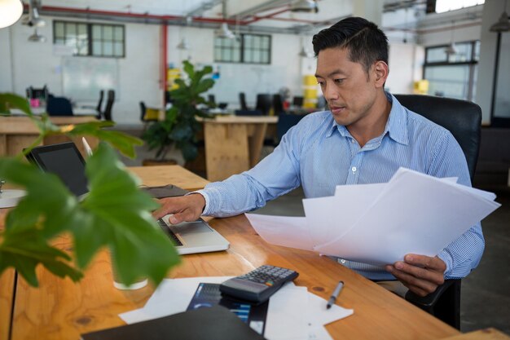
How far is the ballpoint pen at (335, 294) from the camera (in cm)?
91.4
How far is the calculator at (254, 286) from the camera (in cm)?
89.9
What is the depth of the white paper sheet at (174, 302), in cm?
87.5
